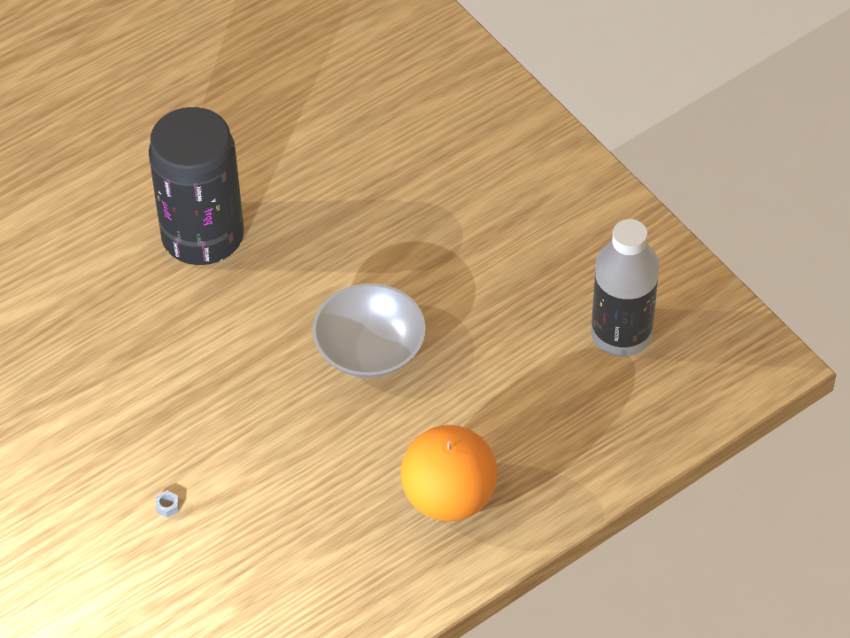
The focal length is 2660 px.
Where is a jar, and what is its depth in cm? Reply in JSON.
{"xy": [196, 185], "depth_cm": 239.0}
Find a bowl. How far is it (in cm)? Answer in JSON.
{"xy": [368, 330], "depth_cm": 244.2}
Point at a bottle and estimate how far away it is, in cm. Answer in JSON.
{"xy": [625, 291], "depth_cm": 234.6}
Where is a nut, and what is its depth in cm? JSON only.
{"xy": [168, 509], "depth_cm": 232.4}
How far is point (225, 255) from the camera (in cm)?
248.6
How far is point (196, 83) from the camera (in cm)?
262.4
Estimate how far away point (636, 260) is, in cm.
233.0
